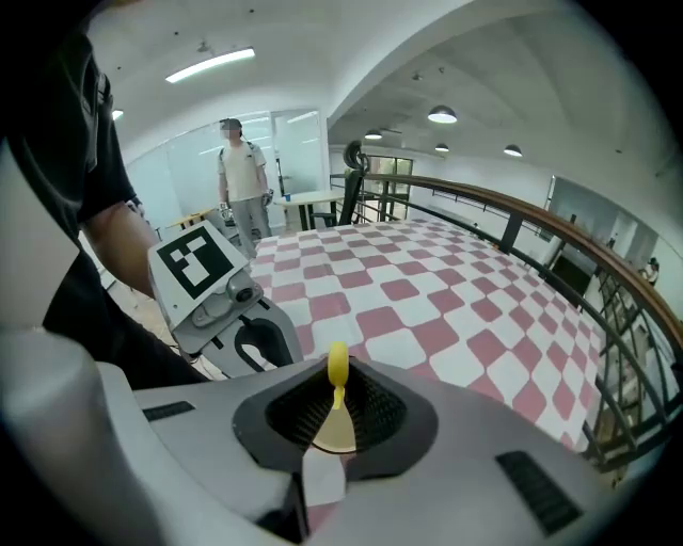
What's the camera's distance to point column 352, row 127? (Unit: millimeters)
3539 millimeters.
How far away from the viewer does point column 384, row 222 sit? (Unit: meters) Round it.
0.79 meters.
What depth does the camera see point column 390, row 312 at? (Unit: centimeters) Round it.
32 centimeters.
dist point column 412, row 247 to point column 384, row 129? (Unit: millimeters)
5478 millimeters.
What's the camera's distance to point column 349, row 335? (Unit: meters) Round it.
0.28 meters.
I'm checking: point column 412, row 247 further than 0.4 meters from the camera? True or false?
True.
